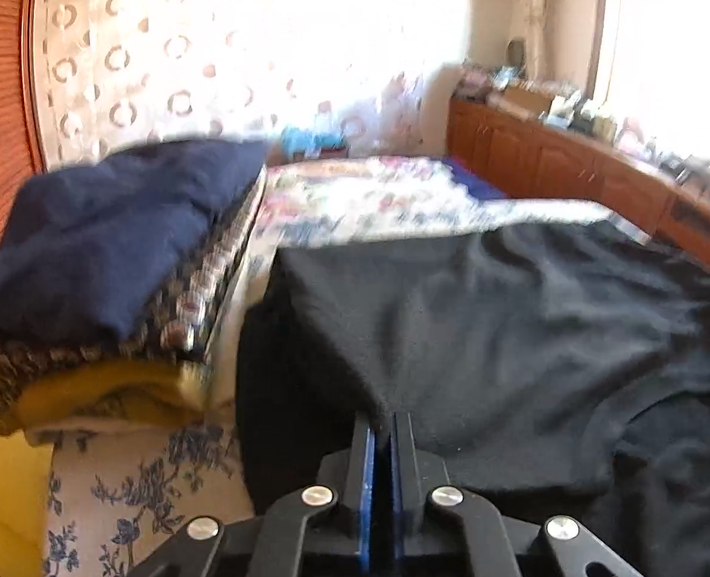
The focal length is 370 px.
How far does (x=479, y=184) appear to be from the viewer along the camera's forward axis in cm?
132.1

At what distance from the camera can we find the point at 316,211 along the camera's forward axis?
1.07 metres

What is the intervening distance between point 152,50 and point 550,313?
204.5 cm

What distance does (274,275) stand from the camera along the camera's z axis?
27.9 cm

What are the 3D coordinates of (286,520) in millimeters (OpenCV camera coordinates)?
(-15, 47, 64)

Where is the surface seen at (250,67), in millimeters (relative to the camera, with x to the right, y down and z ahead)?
(-561, -1161, 1633)

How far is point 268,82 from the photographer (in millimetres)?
1717

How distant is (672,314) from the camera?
252 mm

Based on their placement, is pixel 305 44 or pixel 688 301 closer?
pixel 688 301

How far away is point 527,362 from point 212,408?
0.19 meters

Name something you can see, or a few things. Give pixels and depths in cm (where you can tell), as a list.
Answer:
- floral sheet (377, 204)
- navy garment (105, 240): 14.8 cm
- black garment (509, 319): 23.7 cm

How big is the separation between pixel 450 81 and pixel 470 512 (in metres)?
2.43

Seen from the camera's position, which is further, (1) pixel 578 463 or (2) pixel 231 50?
(2) pixel 231 50

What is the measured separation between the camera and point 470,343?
0.706ft

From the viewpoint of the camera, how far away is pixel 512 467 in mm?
150

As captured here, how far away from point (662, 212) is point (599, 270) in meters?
1.15

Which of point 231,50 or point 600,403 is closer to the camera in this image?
point 600,403

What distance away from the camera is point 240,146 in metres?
0.29
